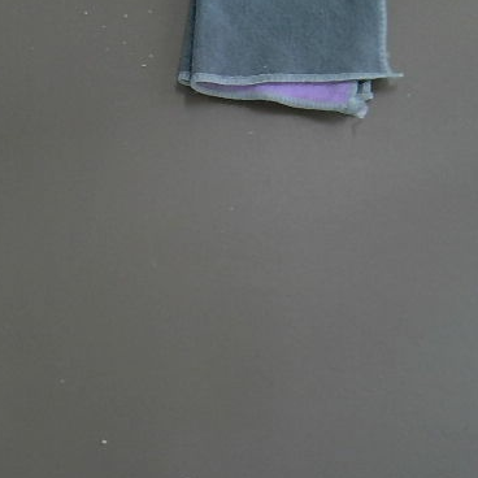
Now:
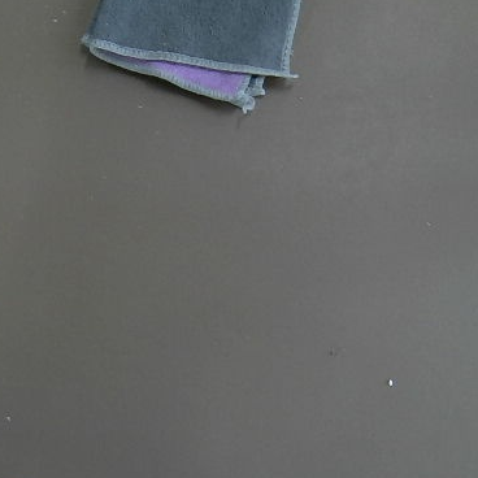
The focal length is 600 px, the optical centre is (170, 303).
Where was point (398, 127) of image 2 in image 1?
out of view
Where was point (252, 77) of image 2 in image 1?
[359, 83]
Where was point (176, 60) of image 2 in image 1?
[280, 80]
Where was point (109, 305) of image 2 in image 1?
[268, 337]
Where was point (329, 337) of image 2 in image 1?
out of view
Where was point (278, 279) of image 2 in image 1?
[435, 278]
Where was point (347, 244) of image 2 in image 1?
out of view
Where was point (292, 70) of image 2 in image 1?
[395, 70]
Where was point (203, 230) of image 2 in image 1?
[345, 242]
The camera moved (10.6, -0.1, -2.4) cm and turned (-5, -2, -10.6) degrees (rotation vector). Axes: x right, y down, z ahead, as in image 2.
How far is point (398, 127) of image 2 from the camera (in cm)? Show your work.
In image 1: out of view, so can't triangulate
Depth ≈ 38.6 cm
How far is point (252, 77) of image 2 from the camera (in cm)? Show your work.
In image 1: (359, 83)
Lens distortion: small
With the camera's turn undone = (359, 83) rotated by (5, 2, 10.6) degrees = (433, 61)
Shift in x = 433 - 252 = 181 px
Pixels from centre = 433 - 170 = 263 px
Depth = (focal length * move right - pixels from centre * move ahead) / shift = (600 * 10.6 - 263 * (-2.4)) / 181 = (6360 - (-631.2)) / 181 = 6991.2 / 181 = 38.6 cm
